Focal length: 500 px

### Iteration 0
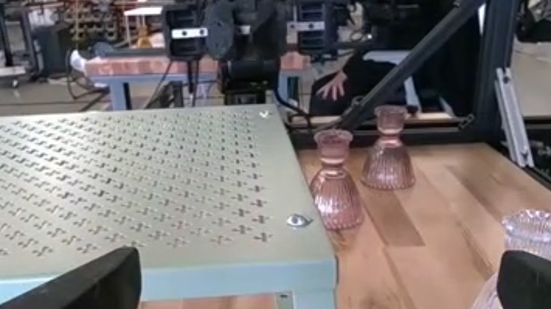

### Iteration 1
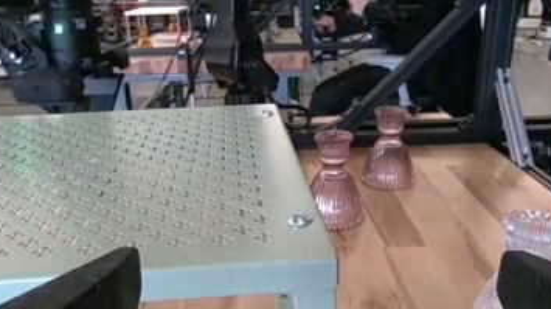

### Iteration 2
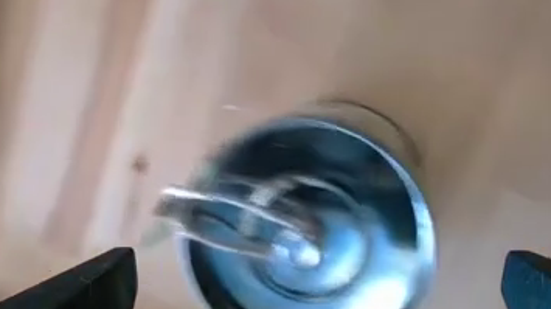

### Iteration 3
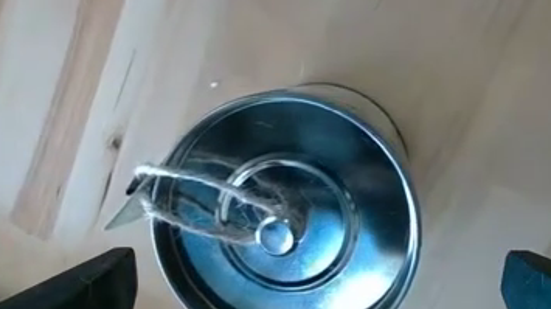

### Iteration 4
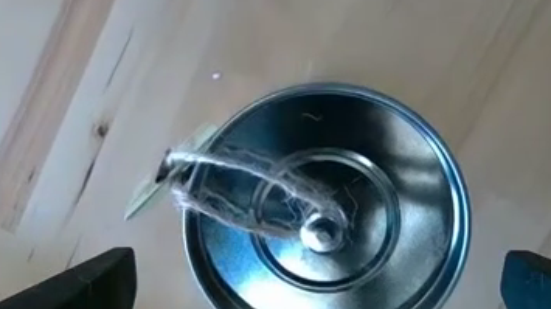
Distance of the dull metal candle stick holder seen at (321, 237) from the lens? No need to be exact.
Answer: Approximately 5 in.
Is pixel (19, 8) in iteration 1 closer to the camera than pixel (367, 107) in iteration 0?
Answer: Yes.
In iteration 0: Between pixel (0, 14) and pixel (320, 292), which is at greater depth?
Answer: Pixel (0, 14).
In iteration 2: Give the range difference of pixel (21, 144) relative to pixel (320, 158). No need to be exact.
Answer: Approximately 5 in.
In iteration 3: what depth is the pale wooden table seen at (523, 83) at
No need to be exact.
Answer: Approximately 8 in.
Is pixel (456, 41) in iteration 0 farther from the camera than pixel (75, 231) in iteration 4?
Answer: Yes.
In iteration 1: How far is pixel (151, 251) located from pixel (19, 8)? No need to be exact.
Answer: Approximately 17 in.
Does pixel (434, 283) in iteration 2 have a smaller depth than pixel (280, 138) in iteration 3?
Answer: No.
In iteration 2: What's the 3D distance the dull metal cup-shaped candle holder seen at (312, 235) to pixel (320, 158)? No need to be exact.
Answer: Approximately 1 in.
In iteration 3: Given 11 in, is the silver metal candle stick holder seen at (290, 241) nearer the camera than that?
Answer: Yes.
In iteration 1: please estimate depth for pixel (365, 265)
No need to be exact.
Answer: Approximately 18 in.
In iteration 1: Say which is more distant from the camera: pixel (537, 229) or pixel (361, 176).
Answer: Pixel (361, 176).
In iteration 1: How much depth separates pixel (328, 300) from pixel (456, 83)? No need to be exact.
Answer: Approximately 26 in.
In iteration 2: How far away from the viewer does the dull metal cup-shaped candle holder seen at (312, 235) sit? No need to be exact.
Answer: Approximately 6 in.
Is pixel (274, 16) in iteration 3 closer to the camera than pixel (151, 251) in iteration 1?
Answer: No.
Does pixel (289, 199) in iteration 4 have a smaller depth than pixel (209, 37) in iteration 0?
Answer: Yes.
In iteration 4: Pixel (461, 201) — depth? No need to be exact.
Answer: Approximately 5 in.
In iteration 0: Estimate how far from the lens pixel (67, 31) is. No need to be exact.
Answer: Approximately 157 in.
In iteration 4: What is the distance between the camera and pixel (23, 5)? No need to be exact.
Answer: Approximately 9 in.
